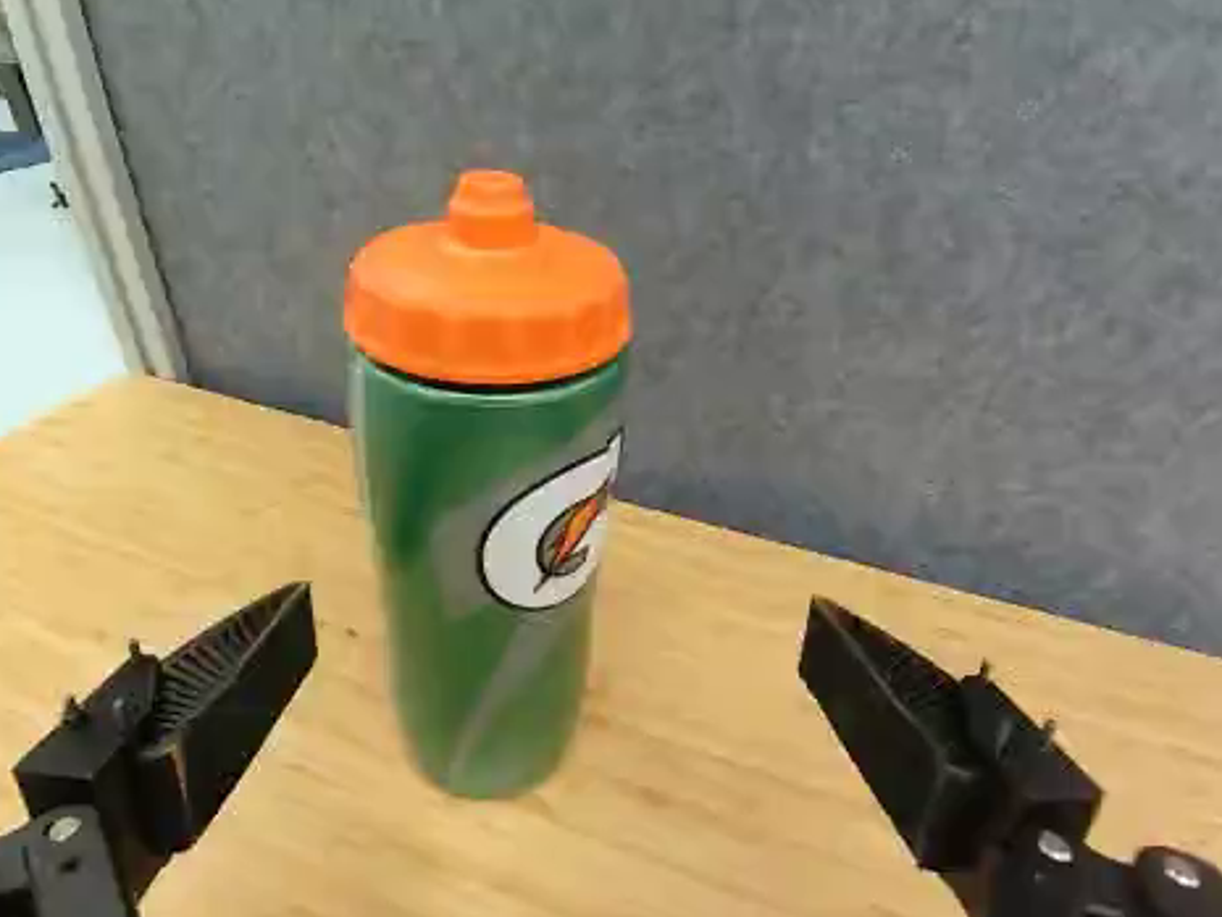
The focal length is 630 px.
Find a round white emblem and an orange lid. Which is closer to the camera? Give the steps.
Round white emblem: at (550, 521), depth ≈ 16.4 cm
Orange lid: at (487, 308), depth ≈ 13.3 cm
Depths: 13.3 < 16.4
Closer: orange lid
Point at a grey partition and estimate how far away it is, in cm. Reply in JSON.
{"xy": [873, 198], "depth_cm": 28.8}
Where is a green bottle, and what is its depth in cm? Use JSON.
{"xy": [482, 503], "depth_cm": 15.5}
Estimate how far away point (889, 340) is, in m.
0.320
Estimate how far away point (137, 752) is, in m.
0.114
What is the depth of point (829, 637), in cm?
16.7
